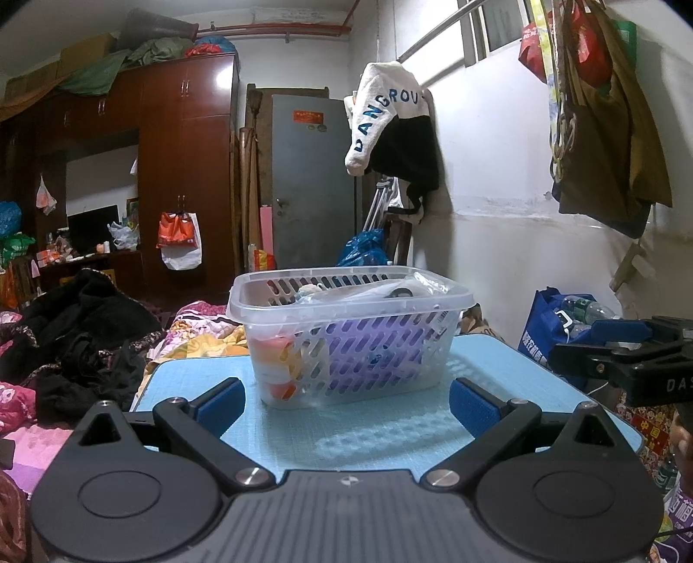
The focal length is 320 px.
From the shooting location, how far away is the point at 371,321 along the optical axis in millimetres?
340

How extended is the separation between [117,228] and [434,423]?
2805 millimetres

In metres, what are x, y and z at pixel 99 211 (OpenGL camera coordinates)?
(-2.161, 0.847, -2.120)

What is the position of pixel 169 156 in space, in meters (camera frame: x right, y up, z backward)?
(-1.352, 1.161, -1.996)

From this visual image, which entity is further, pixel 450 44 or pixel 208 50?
pixel 208 50

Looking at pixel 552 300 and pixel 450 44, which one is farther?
pixel 450 44

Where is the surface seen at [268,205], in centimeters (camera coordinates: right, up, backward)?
(-67.4, 88.8, -265.4)

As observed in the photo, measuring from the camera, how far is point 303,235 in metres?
2.77

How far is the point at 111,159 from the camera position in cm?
218.3

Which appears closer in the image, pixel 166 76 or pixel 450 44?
pixel 450 44

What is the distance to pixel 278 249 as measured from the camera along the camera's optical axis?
8.954 feet

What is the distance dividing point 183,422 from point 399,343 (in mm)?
304

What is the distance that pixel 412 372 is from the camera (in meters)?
0.39

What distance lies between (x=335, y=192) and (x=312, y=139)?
52.7 centimetres

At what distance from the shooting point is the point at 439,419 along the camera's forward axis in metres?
0.34

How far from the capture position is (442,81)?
1.24 metres

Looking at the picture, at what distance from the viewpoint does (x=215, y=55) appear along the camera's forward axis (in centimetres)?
181.2

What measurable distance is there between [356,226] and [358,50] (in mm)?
1710

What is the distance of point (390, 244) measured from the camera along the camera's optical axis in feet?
6.29

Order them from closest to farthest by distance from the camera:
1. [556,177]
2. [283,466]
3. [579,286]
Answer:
[283,466] → [556,177] → [579,286]

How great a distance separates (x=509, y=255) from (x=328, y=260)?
1993 millimetres

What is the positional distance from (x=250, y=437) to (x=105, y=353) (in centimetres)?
95.9

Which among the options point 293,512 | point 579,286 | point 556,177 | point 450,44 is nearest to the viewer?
point 293,512
